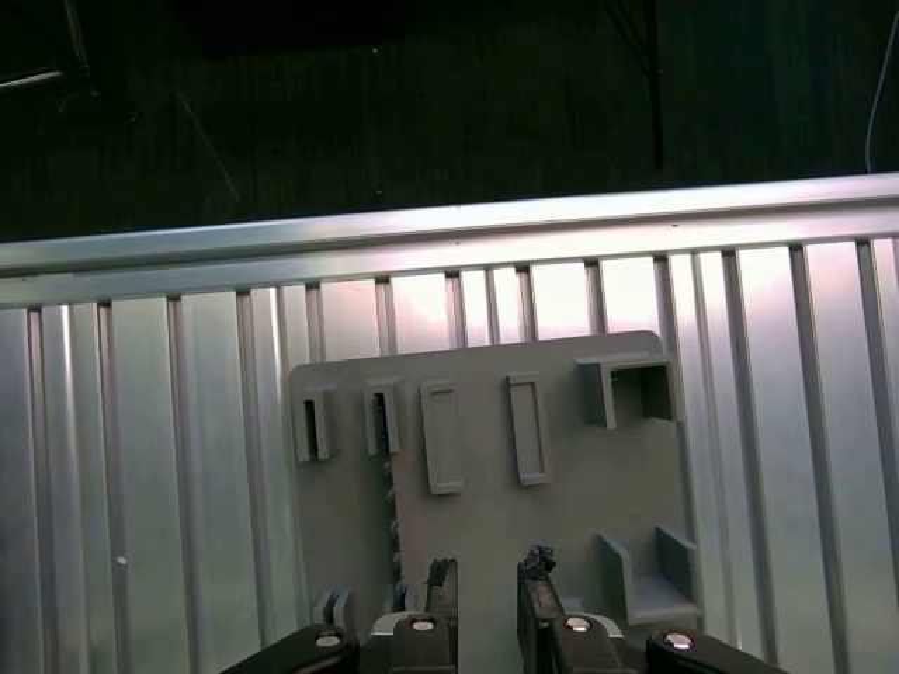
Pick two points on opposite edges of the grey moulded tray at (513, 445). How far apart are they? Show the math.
Real size ≈ 20.9 cm
Edge pixels: (303, 529), (683, 490)
Apparent size = √((683 − 303)² + (529 − 490)²) = 382 px
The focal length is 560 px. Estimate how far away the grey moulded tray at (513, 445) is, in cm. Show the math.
Depth = focal length × real size ÷ apparent size = 560 × 20.9 ÷ 382 = 30.6 cm
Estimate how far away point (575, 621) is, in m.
0.115
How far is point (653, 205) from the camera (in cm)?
31.6
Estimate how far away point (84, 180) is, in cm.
113.8
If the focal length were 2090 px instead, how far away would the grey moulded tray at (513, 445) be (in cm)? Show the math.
Depth = focal length × real size ÷ apparent size = 2090 × 20.9 ÷ 382 = 114.3 cm
